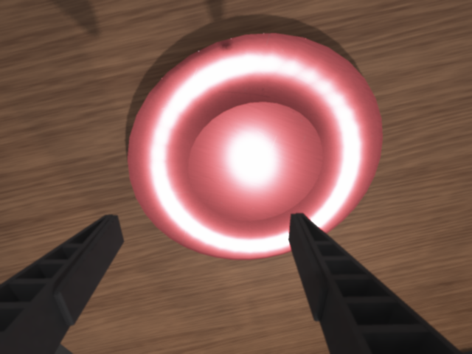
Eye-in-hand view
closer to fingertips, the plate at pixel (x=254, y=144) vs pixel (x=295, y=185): The plate at pixel (x=254, y=144)
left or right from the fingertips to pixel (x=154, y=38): Left
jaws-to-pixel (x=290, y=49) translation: Right 0.05 m, up 0.07 m, forward 0.09 m
